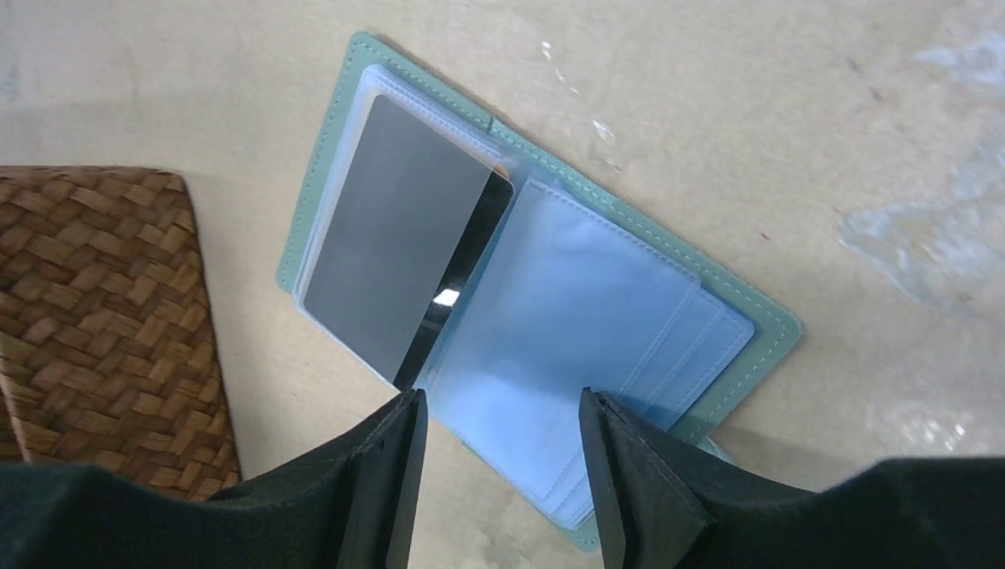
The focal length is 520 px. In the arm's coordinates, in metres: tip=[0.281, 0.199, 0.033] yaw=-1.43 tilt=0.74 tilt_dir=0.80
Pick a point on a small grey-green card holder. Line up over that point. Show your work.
Small grey-green card holder: at (776, 325)
Where the gripper would land: (540, 389)
Gap right in the image ≈ 0.067 m
Gap up in the image ≈ 0.029 m
Image right, in the arm's axes = (cos(yaw), sin(yaw)) = (cos(-1.43), sin(-1.43)) = (0.140, -0.990)
Image up, in the arm's axes = (-sin(yaw), cos(yaw)) = (0.990, 0.140)
Move = gap right × image right + gap up × image up = 0.067 × (0.140, -0.990) + 0.029 × (0.990, 0.140) = (0.038, -0.062) m
Target = tip + move = (0.281, 0.199) + (0.038, -0.062) = (0.319, 0.137) m
Length of the move = √(0.038² + (-0.062)²) = 0.073 m
Lined up before moving (within 0.02 m)? 0.073 ≥ 0.02, so no
